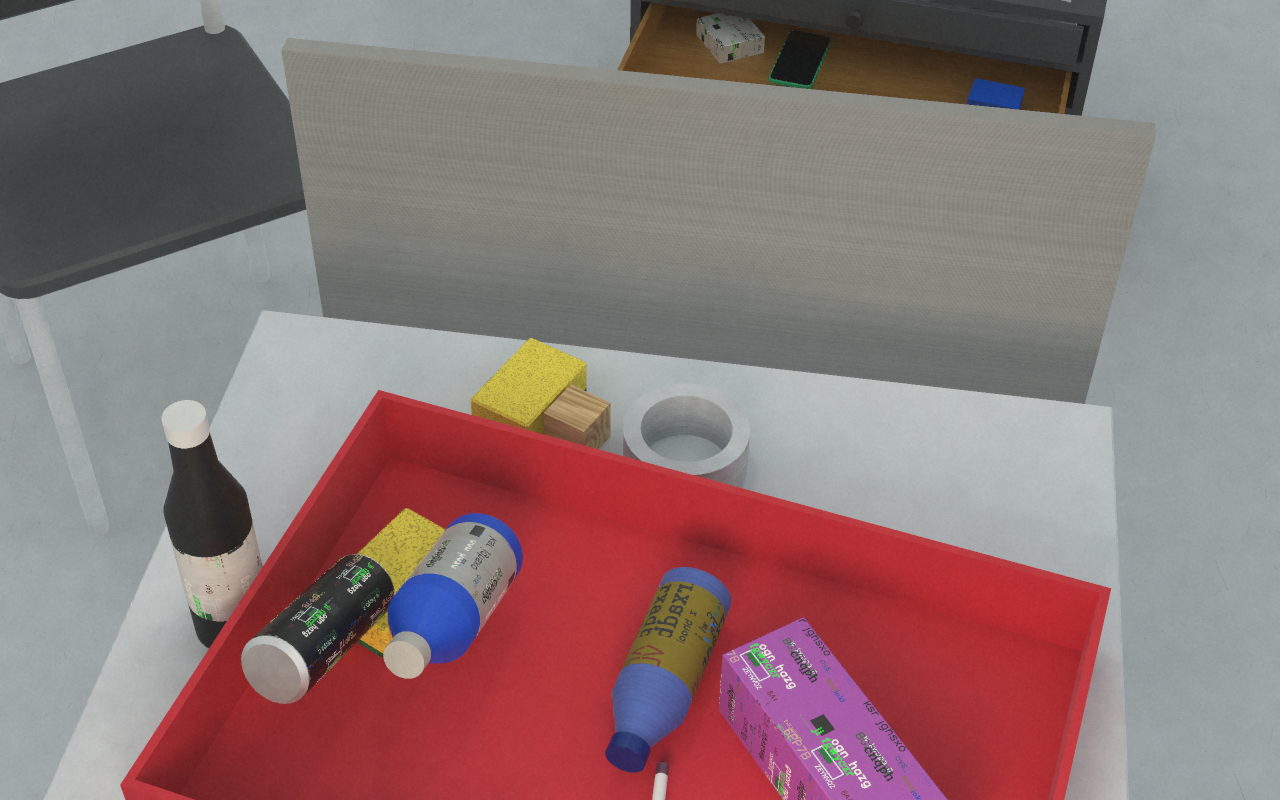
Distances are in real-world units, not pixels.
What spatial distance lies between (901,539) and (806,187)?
0.432m

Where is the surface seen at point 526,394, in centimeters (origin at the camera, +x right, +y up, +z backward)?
(-9.6, 0.5, -152.3)

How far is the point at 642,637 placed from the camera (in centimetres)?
132.8

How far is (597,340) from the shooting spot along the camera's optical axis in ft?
6.082

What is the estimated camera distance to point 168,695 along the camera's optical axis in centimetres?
135.0

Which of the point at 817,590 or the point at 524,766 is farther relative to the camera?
the point at 817,590

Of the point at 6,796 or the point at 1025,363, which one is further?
the point at 6,796

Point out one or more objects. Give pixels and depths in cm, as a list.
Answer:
- sponge (528, 386): 153.0 cm

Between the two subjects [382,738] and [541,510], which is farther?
[541,510]

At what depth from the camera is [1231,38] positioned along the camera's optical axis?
3.316 m

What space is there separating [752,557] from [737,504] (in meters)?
0.060

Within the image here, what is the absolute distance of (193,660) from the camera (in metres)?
1.373

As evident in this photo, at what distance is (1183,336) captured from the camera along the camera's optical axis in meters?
2.751

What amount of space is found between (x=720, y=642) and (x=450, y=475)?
11.01 inches

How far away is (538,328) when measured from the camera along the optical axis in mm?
1855

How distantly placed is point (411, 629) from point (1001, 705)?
44.7cm

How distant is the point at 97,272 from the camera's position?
7.097ft

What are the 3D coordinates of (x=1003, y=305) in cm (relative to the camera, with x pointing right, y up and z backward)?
(35.1, 9.1, -173.7)
